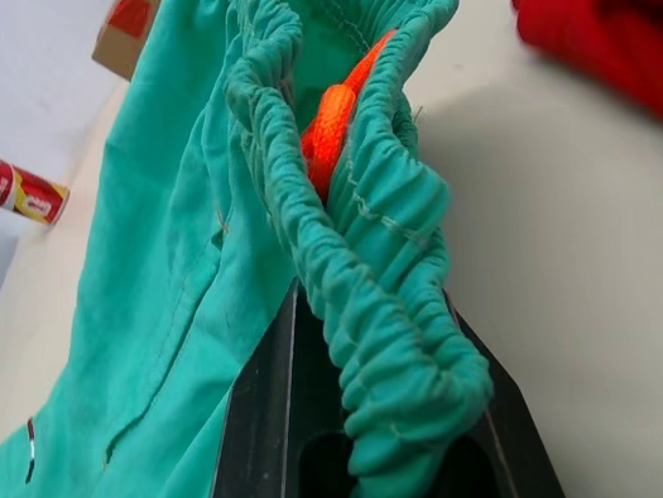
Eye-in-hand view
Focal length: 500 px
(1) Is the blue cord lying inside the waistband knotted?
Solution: The cord is orange, not blue.
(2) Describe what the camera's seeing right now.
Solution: A black gripper is at a green garment with a gathered elastic opening and an orange cord, on a pale surface with a red and yellow can, a brown box and something red around it.
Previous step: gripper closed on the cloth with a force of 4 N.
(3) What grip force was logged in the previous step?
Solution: The logged grip force was 4 N.
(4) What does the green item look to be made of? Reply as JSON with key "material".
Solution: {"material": "fabric"}
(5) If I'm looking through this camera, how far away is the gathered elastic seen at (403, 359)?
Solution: 0.055 metres
